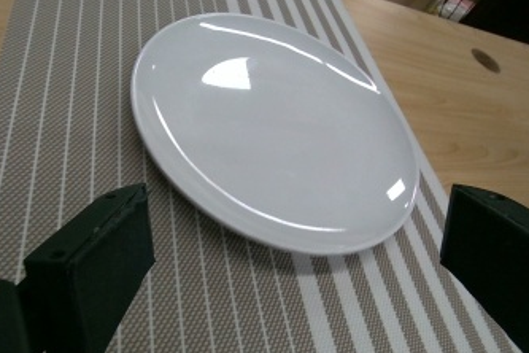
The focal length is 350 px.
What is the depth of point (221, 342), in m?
0.154
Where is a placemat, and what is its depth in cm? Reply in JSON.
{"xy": [245, 306], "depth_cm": 16.6}
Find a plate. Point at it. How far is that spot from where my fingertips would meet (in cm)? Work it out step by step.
Where the fingertips would meet: pixel (296, 204), depth ≈ 11.4 cm
Plate: pixel (275, 131), depth ≈ 23.9 cm
Forward = object depth − fingertip depth = 23.9 − 11.4 = 12.5 cm
Right of the fingertips ≈ -0.4 cm
Down from the fingertips ≈ -4.2 cm
Total distance = √(forward² + right² + down²) = √(12.5² + (-0.4)² + (-4.2)²) = 13.2 cm
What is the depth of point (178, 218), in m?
0.179
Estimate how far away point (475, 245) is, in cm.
8.0
